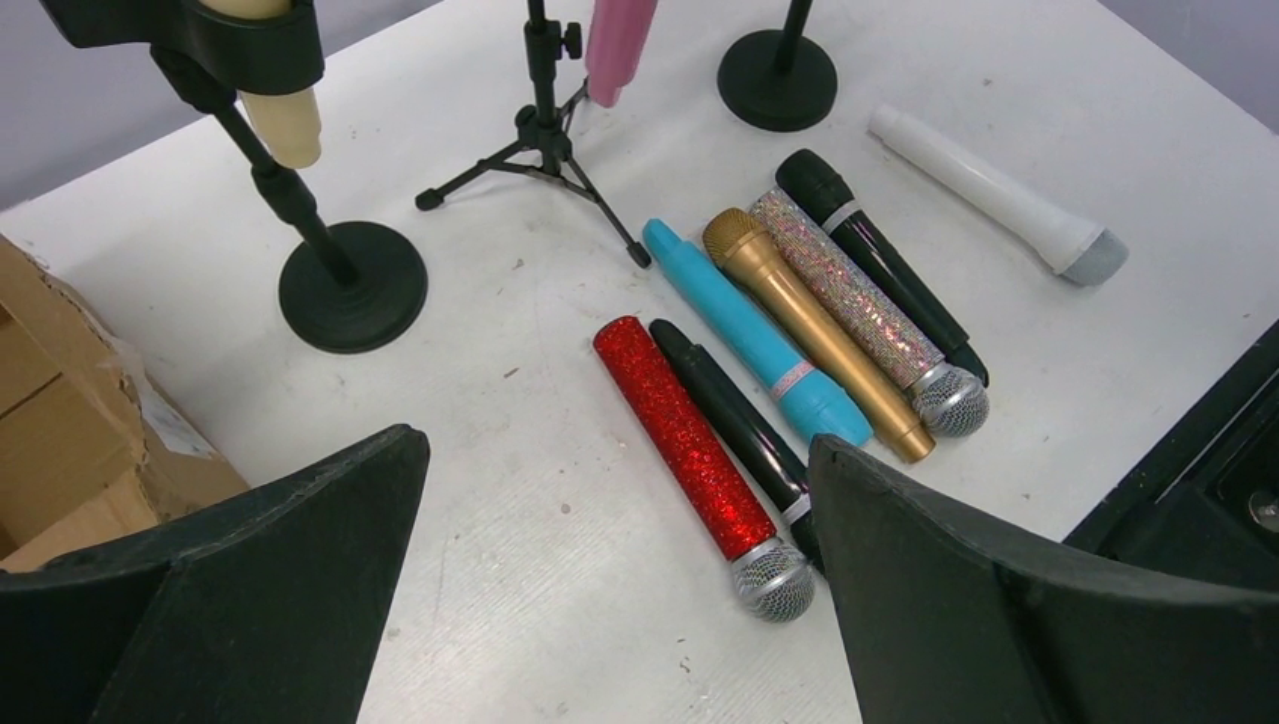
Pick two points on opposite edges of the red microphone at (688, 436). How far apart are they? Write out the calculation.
Real size ≈ 23.2 cm
Endpoints: (618, 319), (797, 617)
Apparent size = √((797 - 618)² + (617 - 319)²) = 348 px
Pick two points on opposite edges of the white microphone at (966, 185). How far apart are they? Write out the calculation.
Real size ≈ 23.2 cm
Endpoints: (869, 129), (1116, 271)
Apparent size = √((1116 - 869)² + (271 - 129)²) = 285 px
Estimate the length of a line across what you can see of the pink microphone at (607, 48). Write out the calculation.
Real size ≈ 2.9 cm
Endpoints: (589, 44), (639, 55)
Apparent size = √((639 - 589)² + (55 - 44)²) = 51 px
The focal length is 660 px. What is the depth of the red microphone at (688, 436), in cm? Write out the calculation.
Distance = focal length × real size / apparent size = 660 × 23.2 / 348 = 44.0 cm
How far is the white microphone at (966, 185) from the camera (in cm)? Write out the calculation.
Distance = focal length × real size / apparent size = 660 × 23.2 / 285 = 53.7 cm
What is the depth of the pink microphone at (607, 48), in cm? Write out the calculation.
Distance = focal length × real size / apparent size = 660 × 2.9 / 51 = 37.5 cm
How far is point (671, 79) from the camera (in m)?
0.600
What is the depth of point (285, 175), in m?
0.368
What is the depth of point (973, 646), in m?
0.075
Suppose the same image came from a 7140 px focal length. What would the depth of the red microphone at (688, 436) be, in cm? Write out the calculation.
Distance = focal length × real size / apparent size = 7140 × 23.2 / 348 = 476.0 cm
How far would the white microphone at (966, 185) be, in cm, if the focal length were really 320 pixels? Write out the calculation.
Distance = focal length × real size / apparent size = 320 × 23.2 / 285 = 26.0 cm
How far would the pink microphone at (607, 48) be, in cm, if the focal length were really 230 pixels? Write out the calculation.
Distance = focal length × real size / apparent size = 230 × 2.9 / 51 = 13.1 cm
